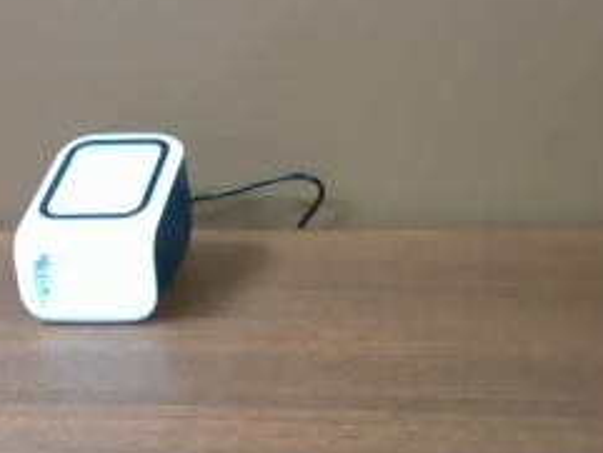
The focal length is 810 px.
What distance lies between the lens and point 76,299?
528 millimetres

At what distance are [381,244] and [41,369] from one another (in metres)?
0.247

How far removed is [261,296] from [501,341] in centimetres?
16.6

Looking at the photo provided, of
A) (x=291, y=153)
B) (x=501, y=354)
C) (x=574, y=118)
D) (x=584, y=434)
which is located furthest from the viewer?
(x=291, y=153)

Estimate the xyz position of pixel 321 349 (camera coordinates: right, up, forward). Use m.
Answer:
(0.014, -0.073, 0.482)

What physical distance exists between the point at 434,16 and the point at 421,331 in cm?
23.0

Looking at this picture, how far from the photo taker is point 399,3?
22.56 inches

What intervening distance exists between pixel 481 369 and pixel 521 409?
0.138ft

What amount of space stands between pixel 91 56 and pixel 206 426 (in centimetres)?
32.4

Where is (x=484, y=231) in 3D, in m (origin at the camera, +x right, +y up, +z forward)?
(0.141, -0.004, 0.609)

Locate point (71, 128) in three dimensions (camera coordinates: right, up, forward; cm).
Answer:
(-17.2, 7.4, 66.0)

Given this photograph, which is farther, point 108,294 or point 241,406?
point 108,294

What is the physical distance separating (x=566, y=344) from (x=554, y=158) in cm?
18.9

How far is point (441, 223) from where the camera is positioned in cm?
63.6

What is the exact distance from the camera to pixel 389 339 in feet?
1.584

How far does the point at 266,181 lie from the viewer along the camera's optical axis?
0.649 m

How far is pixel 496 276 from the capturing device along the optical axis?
1.781 ft

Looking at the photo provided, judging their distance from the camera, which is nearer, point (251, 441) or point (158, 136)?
point (251, 441)

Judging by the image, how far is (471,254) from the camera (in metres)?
0.575

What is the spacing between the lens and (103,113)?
649 millimetres

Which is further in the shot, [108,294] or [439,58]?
[439,58]

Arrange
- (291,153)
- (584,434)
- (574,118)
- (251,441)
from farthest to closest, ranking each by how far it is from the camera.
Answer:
(291,153) → (574,118) → (251,441) → (584,434)

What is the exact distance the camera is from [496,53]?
1.883 feet
